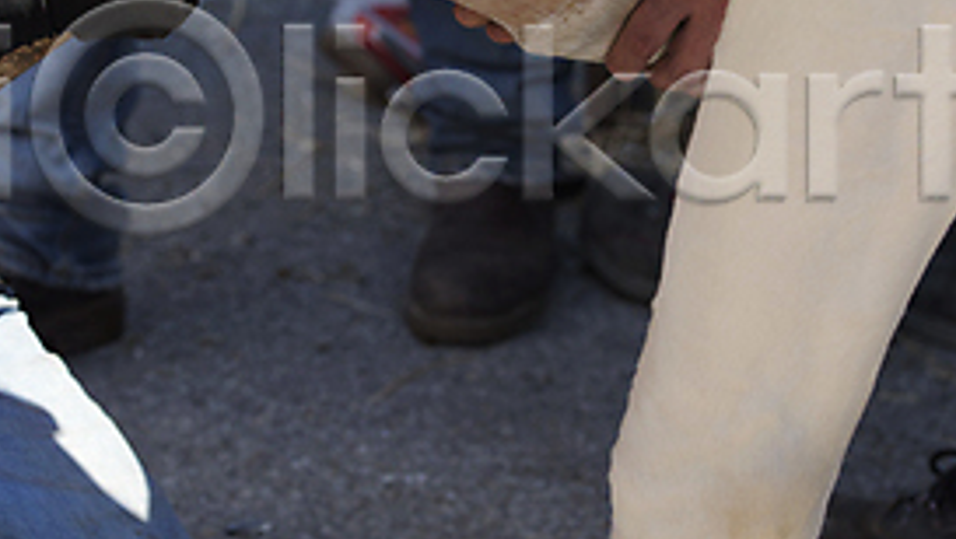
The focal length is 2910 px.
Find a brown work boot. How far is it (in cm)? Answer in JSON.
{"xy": [481, 267], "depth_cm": 227.4}
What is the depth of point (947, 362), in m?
2.229
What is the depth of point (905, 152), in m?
1.331
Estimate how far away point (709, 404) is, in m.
1.360
